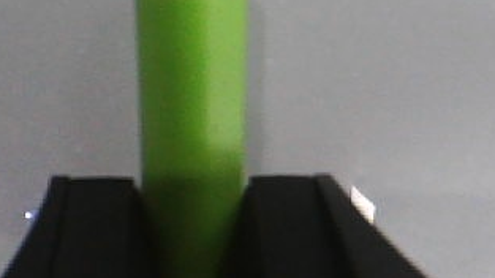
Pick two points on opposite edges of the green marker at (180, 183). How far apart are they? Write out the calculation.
Physical size ~ 1.3 cm
Edge pixels: (143, 183), (242, 183)
Size in the image = 242 - 143 = 99 px
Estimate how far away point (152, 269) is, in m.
0.107
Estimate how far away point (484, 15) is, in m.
0.114
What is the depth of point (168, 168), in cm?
10.1
